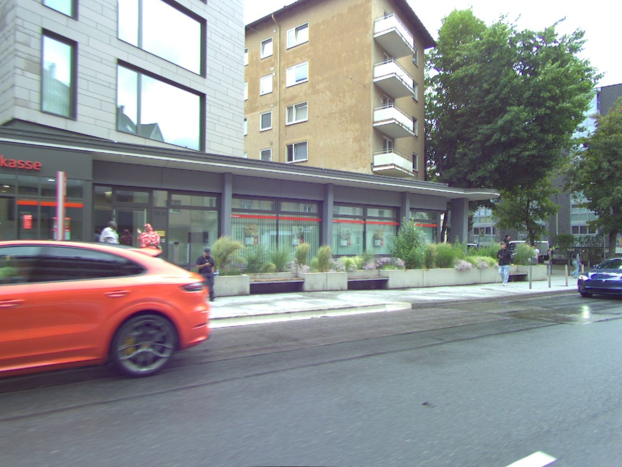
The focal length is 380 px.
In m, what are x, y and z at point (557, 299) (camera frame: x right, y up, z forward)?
(7.56, -1.96, 12.11)

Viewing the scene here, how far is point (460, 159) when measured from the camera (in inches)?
1144

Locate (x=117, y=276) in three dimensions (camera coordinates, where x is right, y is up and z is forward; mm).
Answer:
(-2367, -506, 4576)

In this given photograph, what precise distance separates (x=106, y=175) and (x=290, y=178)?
7593 millimetres

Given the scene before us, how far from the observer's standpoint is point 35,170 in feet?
37.3

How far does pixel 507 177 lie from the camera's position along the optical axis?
28.3 m

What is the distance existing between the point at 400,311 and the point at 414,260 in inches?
317

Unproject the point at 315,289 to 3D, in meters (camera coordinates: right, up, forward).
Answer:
(0.14, -1.82, 12.86)

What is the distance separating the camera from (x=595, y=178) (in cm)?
2995

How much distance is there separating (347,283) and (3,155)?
11.8m

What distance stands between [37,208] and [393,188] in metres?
16.1

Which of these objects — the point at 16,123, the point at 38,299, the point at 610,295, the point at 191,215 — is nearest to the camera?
the point at 38,299

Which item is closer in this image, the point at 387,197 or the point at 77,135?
the point at 77,135

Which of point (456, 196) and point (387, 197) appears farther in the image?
point (456, 196)

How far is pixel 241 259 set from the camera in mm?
12589

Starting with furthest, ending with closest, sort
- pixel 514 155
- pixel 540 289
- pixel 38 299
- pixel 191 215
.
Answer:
pixel 514 155 > pixel 191 215 > pixel 540 289 > pixel 38 299

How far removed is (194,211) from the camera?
1695 cm

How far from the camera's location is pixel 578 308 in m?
10.3

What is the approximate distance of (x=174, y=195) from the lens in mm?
17224

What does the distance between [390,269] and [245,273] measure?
6099 millimetres

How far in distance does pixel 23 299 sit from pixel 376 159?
22.1 metres

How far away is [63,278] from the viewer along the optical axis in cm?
425

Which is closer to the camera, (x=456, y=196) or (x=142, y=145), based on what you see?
(x=142, y=145)
